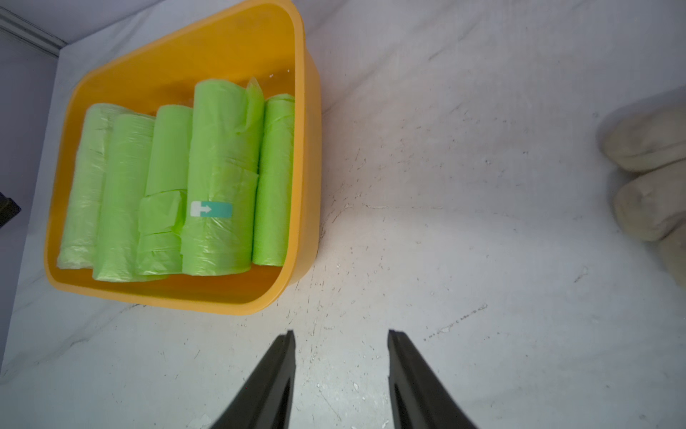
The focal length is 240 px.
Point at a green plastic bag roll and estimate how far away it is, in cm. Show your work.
Position in the image: (227, 106)
Edge pixels: (214, 274), (230, 82)
Apparent span = √((230 − 214)² + (274 − 82)²) = 193 px
Actual span ≈ 12.9 cm
Distance from the camera = focal length × actual span / apparent span = 240 × 12.9 / 193 = 16.0 cm
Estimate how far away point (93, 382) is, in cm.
33.5
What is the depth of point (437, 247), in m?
0.20
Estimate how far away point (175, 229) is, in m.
0.18
